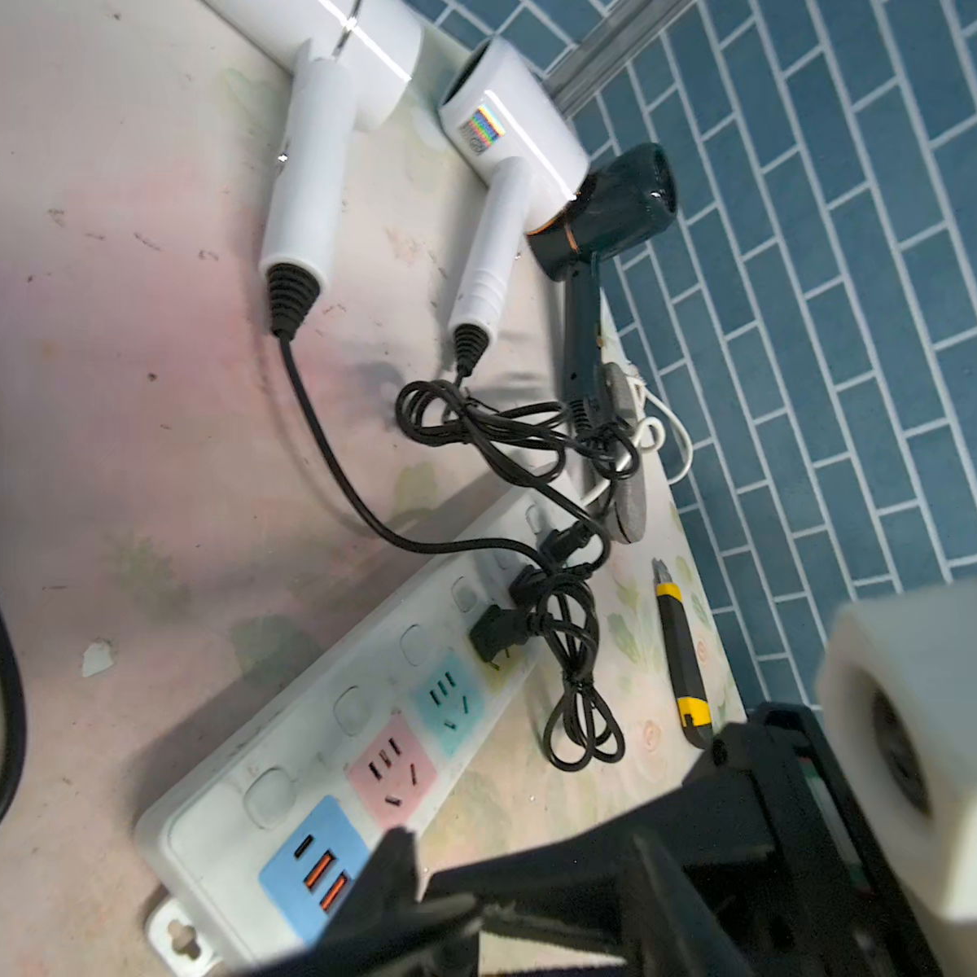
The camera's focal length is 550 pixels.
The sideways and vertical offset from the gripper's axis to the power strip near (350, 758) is 6.5 centimetres to the left and 8.2 centimetres down.
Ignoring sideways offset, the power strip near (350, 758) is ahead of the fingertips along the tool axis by 8.8 centimetres.
